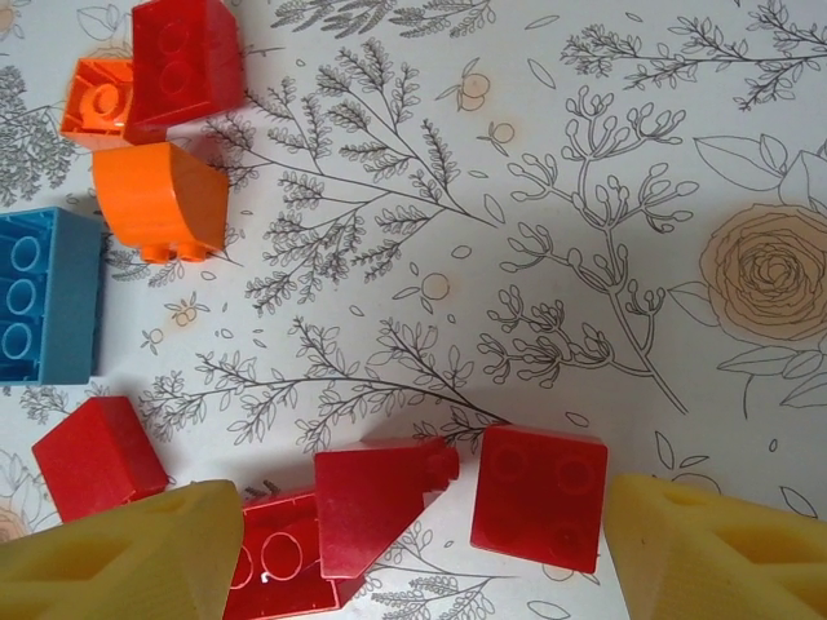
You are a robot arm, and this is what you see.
Prompt: Shove the red lego at x=98, y=464 toward the red square plastic brick at x=538, y=509: does it go left or right in this picture?
Response: right

Prompt: Counting sideways only, which of the orange plastic building brick at x=162, y=199 or the red square plastic brick at x=538, y=509 sits farther from the left side of the frame?
Response: the red square plastic brick

Prompt: Sweeping left in the camera image, does the gripper travel toward or away from the orange plastic building brick at x=162, y=199?
Response: toward

Prompt: If you had to point to where the red lego at x=98, y=464 isn't, would you point right or left of centre?
Response: right

